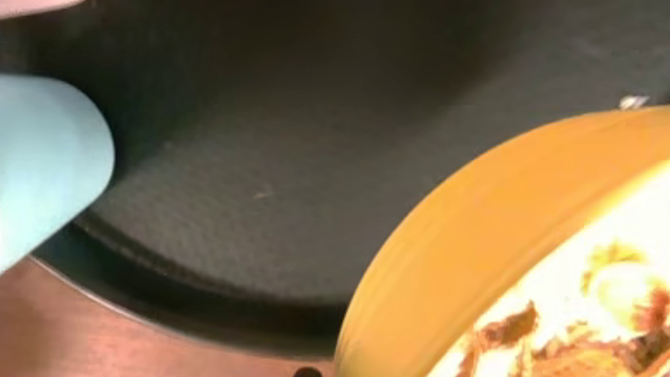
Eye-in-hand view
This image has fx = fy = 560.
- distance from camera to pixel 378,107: 216 millimetres.
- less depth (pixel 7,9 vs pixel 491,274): Pixel 491,274.
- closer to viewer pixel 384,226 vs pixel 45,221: Pixel 45,221.
